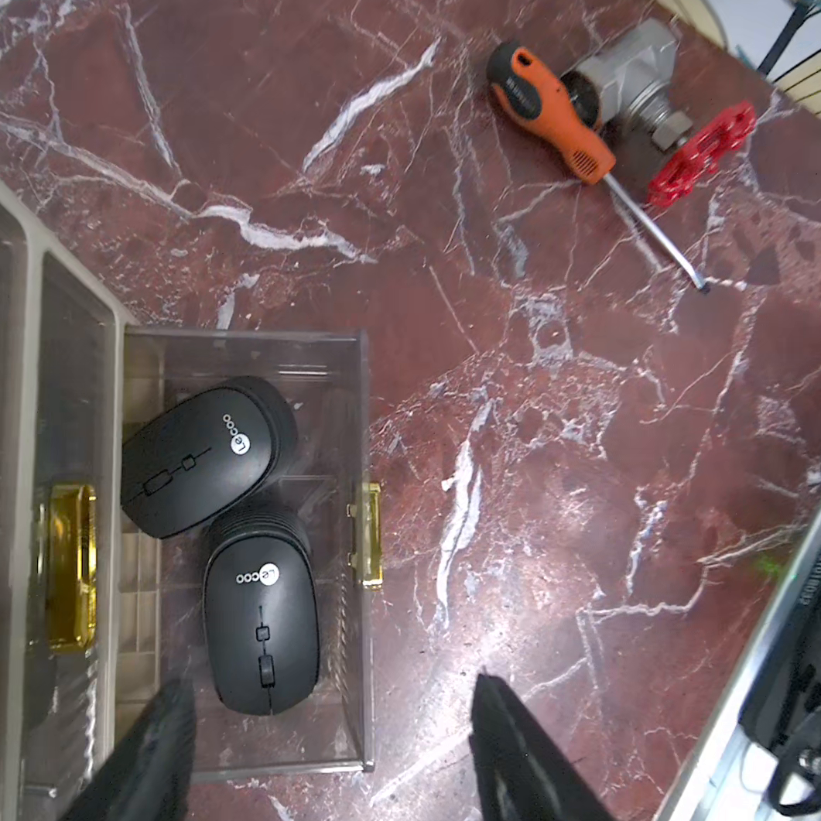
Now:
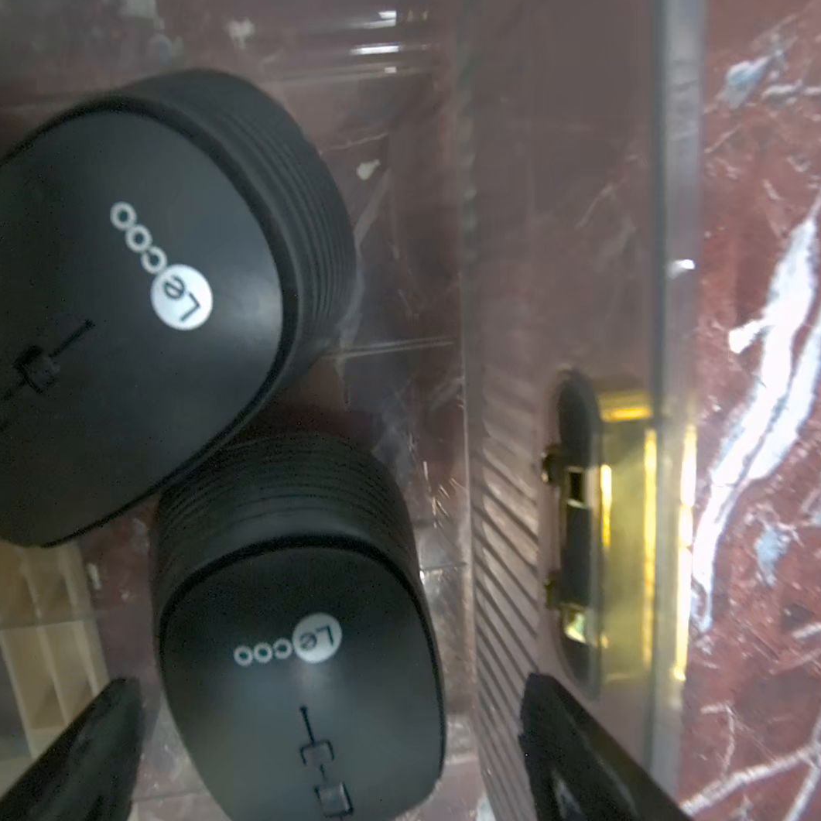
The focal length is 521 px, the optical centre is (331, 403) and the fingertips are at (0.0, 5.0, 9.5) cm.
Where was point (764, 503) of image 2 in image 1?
[465, 561]
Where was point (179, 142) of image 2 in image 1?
[245, 398]
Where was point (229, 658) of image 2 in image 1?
[234, 579]
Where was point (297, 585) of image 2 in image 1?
[262, 551]
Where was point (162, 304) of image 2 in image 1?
[234, 445]
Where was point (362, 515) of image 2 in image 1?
[287, 526]
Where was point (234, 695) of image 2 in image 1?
[236, 589]
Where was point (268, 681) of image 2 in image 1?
[247, 591]
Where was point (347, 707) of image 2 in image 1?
[277, 611]
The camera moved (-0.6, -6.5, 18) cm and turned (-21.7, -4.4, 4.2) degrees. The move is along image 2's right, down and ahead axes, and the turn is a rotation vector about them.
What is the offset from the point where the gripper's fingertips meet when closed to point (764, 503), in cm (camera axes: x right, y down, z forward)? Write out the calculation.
In image 1: (465, 561)
Lens distortion: small
Corrected for the turn = (465, 561) rotated by (21.7, 4.4, -4.2) degrees = (507, 349)
Parallax in x = 507 - 764 = -257 px
Pixels from centre = 507 - 331 = 176 px
Depth = (focal length × move right - pixels from centre × move ahead) / parallax = (521 × (-0.6) - 176 × 18) / (-257) = (-312.6 - 3168) / (-257) = -3480.6 / (-257) = 13.5 cm
Right of the camera ≈ 11.3 cm
Down from the camera ≈ 2.4 cm
From the fingertips = (right, down, depth) - fingertips = (11.3, 2.4, 13.5) - (0.0, 5.0, 9.5) = (11.3, -2.6, 4.0) cm
Between the fingers? no
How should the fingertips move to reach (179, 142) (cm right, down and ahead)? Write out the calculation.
In image 1: (245, 398)
Lens distortion: small
Corrected for the turn = (245, 398) rotated by (21.7, 4.4, -4.2) degrees = (273, 197)
Parallax in x = 273 - 179 = 94 px
Pixels from centre = 273 - 331 = -58 px
Depth = (focal length × move right - pixels from centre × move ahead) / parallax = (521 × (-0.6) - (-58) × 18) / 94 = (-312.6 - (-1044)) / 94 = 731.4 / 94 = 7.8 cm
Right of the camera ≈ -2.3 cm
Down from the camera ≈ -3.6 cm
From the fingertips = (right, down, depth) - fingertips = (-2.3, -3.6, 7.8) - (0.0, 5.0, 9.5) = (-2.3, -8.6, -1.7) cm
Between the fingers? no
